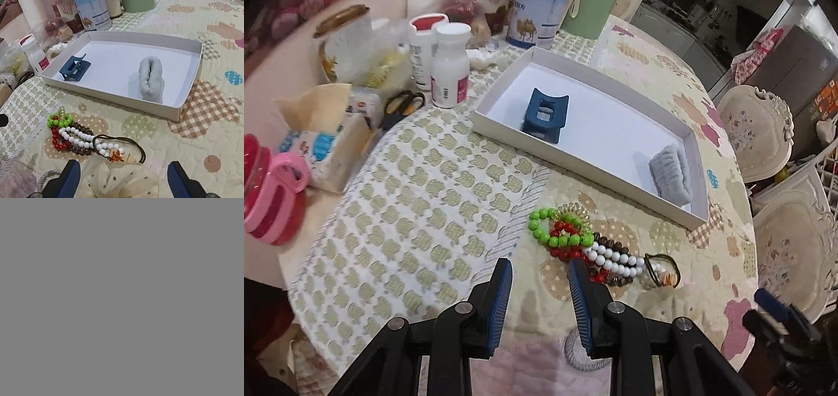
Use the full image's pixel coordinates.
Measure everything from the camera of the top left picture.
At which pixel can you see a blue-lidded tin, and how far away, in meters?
[91, 7], 0.480 meters

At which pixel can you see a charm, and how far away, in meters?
[117, 156], 0.225 meters

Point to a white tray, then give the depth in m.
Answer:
[124,97], 0.274 m

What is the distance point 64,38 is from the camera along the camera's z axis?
541mm

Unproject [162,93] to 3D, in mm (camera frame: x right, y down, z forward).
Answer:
(71, -11, 298)

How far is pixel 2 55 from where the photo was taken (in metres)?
0.425

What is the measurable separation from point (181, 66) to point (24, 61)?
1.473ft

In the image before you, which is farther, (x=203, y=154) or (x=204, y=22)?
(x=204, y=22)

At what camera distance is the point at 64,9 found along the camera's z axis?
53.2 centimetres

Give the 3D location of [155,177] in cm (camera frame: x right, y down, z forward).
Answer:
(4.2, 9.6, 19.1)

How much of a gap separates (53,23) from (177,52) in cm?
41.3

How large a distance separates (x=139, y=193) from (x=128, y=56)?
0.308 meters

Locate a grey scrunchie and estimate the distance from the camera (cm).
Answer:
[151,77], 27.2 cm

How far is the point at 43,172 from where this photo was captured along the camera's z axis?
0.245 meters

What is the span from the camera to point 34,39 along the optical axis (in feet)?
1.278

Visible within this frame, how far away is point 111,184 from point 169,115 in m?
0.135

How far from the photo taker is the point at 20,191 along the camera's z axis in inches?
8.91

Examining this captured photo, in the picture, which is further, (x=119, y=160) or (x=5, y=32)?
(x=5, y=32)

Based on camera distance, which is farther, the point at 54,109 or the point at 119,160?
the point at 54,109

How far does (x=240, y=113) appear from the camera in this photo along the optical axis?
23.9 centimetres

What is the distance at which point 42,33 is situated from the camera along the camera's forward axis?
1.709 ft
